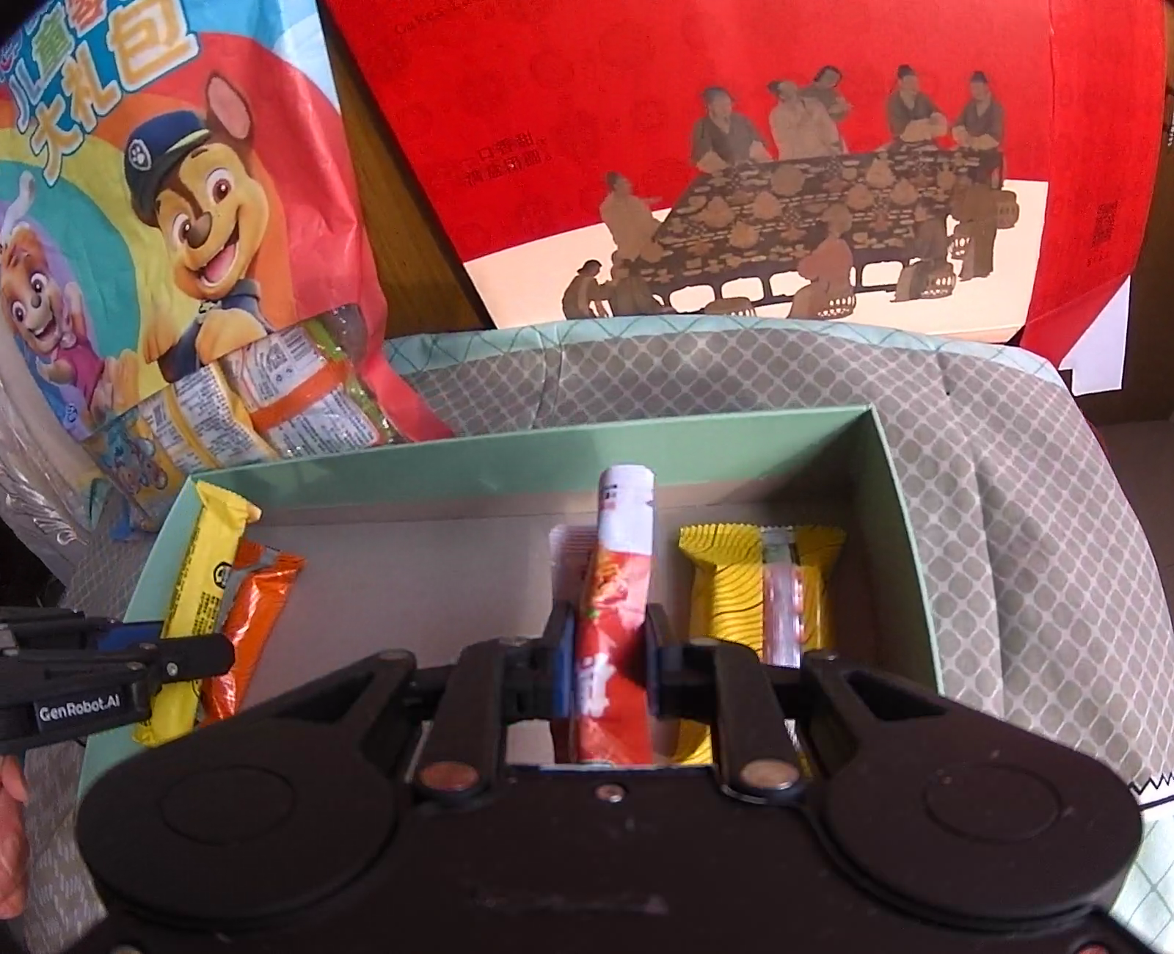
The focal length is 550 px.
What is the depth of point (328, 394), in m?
0.272
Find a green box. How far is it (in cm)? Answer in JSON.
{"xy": [413, 541], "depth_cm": 27.0}
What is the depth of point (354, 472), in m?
0.251
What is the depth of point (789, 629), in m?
0.180
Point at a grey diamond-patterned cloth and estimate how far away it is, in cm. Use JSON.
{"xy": [1041, 574], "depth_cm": 18.0}
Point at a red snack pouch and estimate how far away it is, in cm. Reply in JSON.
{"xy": [613, 726], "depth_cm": 10.5}
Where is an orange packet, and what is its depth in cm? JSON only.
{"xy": [263, 574], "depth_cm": 25.8}
